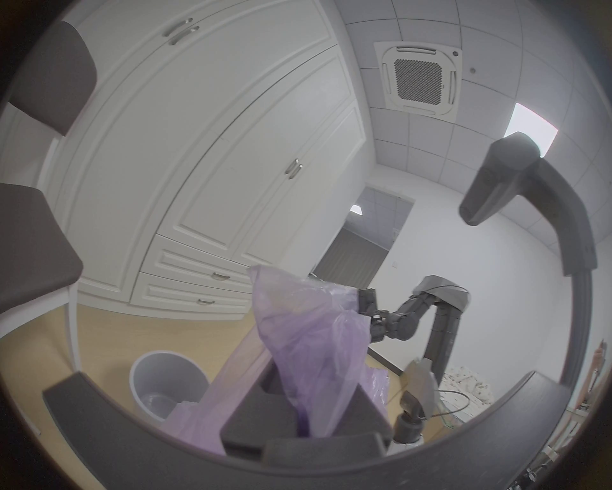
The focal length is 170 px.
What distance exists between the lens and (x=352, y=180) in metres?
2.473

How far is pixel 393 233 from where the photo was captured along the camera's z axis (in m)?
4.970

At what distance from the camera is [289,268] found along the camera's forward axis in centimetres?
228.1

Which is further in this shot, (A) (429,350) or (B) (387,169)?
(B) (387,169)

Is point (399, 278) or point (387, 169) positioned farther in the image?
point (387, 169)

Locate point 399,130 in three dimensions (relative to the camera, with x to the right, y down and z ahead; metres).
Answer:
(1.359, -1.660, 1.877)

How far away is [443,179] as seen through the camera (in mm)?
2026

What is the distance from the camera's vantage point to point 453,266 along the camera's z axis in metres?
1.794

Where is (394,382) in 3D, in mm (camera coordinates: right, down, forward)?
(1081, 1644, 1481)

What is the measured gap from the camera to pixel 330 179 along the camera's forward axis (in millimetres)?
1134

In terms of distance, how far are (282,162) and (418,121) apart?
210.4 cm

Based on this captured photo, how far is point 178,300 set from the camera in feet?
2.254

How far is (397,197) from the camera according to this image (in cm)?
337.8

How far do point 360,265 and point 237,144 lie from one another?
5.997m

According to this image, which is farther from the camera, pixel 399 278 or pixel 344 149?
pixel 399 278

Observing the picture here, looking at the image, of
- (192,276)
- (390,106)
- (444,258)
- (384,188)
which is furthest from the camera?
(384,188)

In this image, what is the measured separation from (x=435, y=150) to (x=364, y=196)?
101.15 inches

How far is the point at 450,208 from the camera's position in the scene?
1.985 m

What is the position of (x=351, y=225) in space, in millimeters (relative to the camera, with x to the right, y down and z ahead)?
(1861, -828, 6490)

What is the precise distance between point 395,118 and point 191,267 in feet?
9.095

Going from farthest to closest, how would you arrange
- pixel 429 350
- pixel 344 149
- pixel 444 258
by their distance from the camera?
pixel 444 258 → pixel 344 149 → pixel 429 350

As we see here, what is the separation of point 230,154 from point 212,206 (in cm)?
22.6

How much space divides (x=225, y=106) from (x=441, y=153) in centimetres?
261.9
